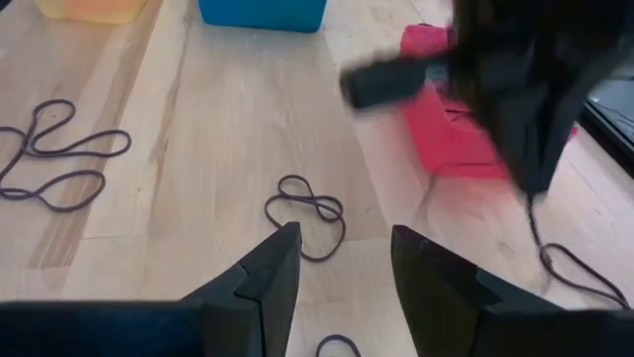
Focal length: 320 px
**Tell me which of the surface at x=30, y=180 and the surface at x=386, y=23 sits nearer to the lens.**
surface at x=30, y=180

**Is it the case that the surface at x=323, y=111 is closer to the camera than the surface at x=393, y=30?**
yes

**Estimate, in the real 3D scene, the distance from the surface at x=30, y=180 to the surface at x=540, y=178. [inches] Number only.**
14.4

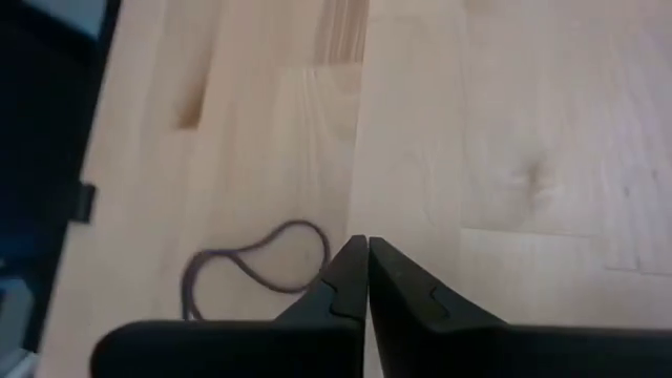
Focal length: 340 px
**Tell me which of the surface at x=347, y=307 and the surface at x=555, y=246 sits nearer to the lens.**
surface at x=347, y=307

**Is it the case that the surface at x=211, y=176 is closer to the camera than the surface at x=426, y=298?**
no

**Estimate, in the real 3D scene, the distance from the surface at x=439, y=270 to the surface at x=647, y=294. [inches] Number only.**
2.6

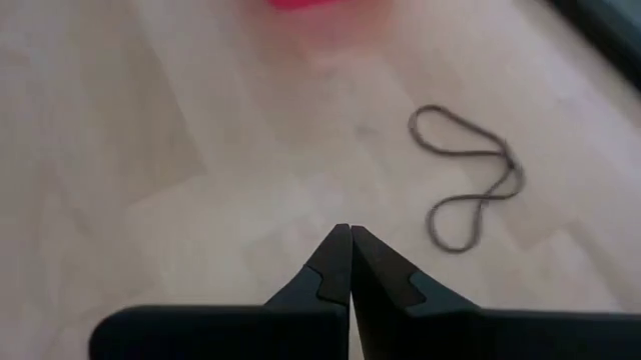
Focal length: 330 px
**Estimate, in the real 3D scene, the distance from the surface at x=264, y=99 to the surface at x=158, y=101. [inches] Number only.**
2.7

